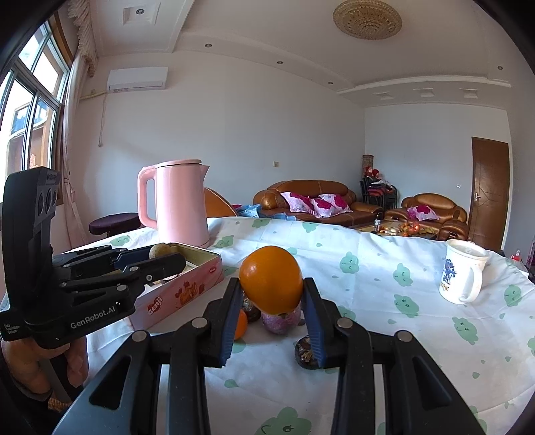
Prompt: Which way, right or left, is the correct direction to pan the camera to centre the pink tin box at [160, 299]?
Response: Left

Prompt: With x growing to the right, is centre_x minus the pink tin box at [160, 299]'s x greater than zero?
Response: Yes

